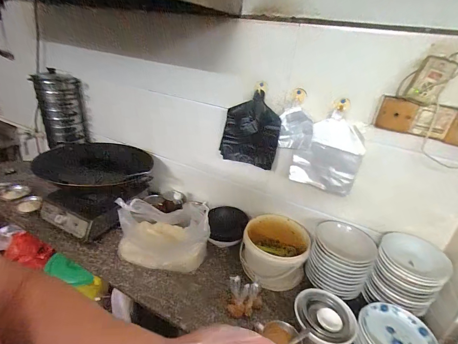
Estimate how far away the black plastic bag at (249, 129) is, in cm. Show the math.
Endpoints: (260, 90), (244, 162)
Physical span ~ 27.6 cm
Apparent span = sqrt((260 - 244)**2 + (162 - 90)**2) = 74 px
Focal length ~ 250 px
Distance from the camera = focal length * physical span / apparent span = 250 * 27.6 / 74 = 93.2 cm
